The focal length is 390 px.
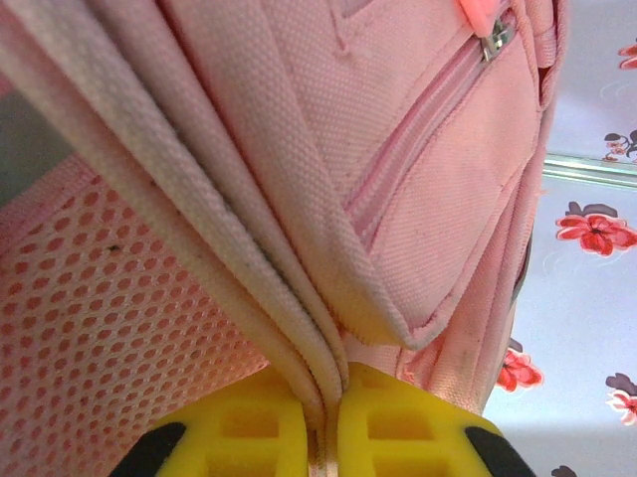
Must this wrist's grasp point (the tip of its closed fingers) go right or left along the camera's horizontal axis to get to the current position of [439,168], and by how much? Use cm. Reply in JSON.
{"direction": "right", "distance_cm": 3.8}

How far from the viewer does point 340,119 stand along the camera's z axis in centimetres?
8.9

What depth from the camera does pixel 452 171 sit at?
0.131 m

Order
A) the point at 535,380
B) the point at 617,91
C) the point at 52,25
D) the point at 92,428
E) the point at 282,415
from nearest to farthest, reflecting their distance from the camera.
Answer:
1. the point at 52,25
2. the point at 282,415
3. the point at 92,428
4. the point at 617,91
5. the point at 535,380

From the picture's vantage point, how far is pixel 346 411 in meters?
0.068

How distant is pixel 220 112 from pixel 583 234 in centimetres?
76.1

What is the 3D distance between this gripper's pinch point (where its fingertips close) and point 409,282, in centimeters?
3.3

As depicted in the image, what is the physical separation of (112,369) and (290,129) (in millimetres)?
69

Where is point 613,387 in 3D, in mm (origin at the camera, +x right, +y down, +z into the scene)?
(453, 229, 594)

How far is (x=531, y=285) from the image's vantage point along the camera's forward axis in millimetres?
674

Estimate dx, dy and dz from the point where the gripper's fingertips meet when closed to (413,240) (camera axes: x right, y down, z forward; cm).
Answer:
(2.6, -2.9, 1.6)

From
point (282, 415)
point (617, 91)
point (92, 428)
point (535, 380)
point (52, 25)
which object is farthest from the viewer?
point (535, 380)

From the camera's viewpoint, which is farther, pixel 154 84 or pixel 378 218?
pixel 378 218

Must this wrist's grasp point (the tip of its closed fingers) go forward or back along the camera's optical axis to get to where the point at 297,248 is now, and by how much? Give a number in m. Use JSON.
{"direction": "back", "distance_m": 0.022}

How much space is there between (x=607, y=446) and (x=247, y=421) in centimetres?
73.2

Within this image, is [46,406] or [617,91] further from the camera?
[617,91]

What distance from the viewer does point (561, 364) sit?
0.628 metres

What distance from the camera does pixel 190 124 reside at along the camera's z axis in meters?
0.057

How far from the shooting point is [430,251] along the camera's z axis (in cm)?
11.9

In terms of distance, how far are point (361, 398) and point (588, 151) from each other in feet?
2.423

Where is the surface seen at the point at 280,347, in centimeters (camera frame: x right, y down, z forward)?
(-0.7, 2.0, 7.0)

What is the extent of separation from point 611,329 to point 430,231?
2.201ft

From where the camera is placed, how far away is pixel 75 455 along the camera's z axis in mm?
90

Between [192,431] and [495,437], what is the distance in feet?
0.156

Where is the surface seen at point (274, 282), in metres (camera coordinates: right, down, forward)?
(-0.008, 0.008, 0.067)

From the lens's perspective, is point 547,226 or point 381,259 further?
point 547,226

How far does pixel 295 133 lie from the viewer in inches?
2.70
